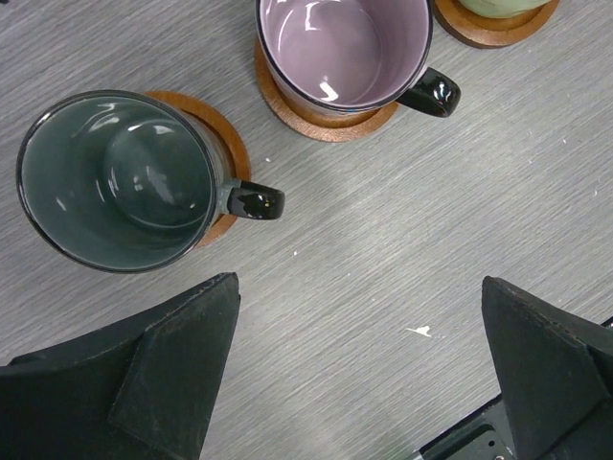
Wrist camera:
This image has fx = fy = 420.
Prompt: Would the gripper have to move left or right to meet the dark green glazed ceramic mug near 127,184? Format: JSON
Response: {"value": "left"}

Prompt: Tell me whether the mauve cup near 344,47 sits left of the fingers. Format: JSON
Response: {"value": true}

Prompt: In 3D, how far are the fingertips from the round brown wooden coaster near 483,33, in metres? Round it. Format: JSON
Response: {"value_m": 0.24}

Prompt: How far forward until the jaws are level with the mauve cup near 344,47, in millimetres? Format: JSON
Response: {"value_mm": 200}

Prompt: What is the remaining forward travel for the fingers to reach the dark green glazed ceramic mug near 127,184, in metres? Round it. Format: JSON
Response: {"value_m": 0.12}

